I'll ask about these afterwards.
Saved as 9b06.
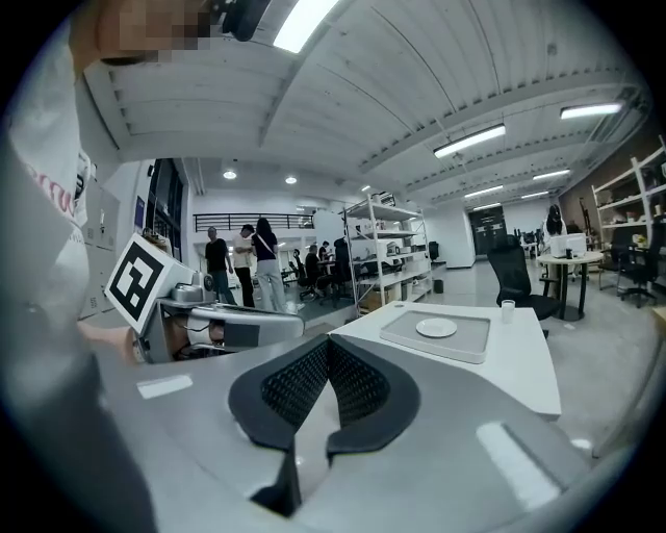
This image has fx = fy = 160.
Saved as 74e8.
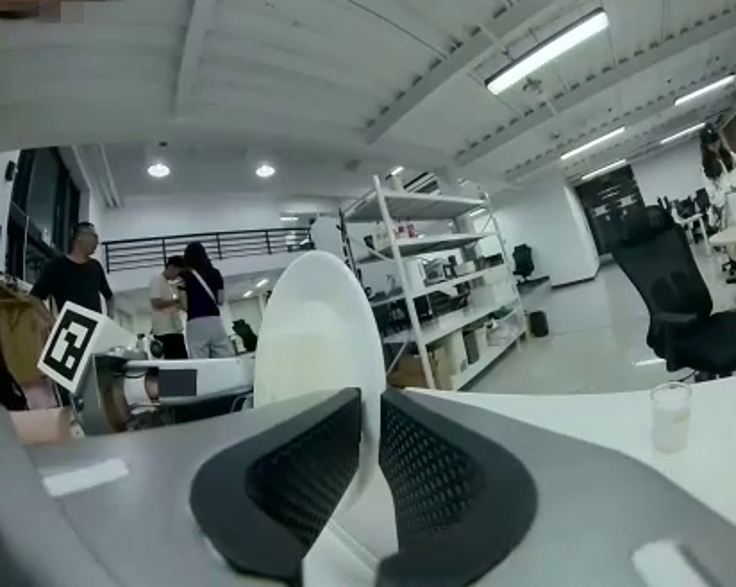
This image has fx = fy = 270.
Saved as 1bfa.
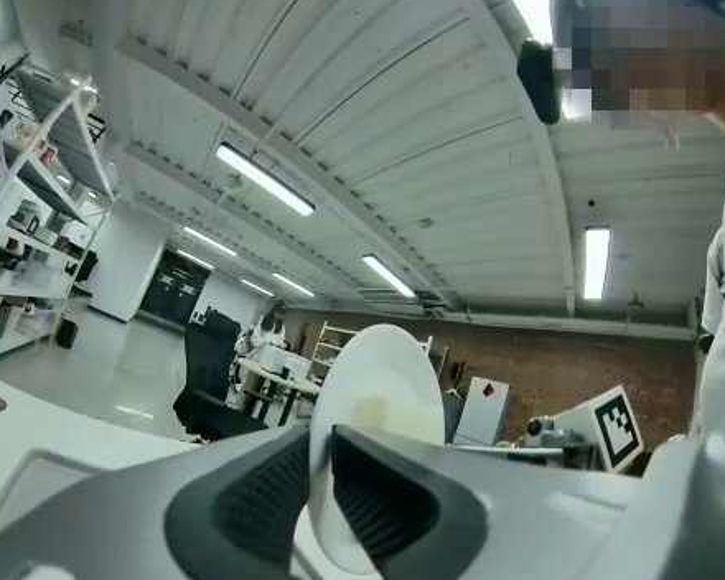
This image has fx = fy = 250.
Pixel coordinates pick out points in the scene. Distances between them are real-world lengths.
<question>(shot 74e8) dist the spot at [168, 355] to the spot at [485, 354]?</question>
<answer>It comes to 2.9 m.</answer>
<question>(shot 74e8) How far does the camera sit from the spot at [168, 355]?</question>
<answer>That's 2.1 m.</answer>
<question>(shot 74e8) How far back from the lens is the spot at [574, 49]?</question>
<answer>Estimated at 1.5 m.</answer>
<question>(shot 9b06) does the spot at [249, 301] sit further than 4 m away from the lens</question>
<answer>Nope.</answer>
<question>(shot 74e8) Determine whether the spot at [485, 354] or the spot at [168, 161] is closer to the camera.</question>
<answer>I'd say the spot at [485, 354].</answer>
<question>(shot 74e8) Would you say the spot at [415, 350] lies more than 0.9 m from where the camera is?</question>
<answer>Yep.</answer>
